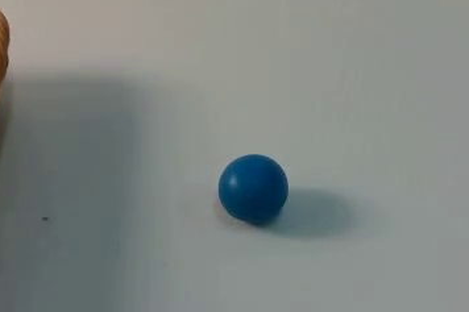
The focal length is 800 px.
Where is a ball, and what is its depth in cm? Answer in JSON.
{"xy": [254, 188], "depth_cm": 49.0}
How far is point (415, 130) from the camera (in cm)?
58.1
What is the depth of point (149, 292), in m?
0.481
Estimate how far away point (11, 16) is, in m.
0.662
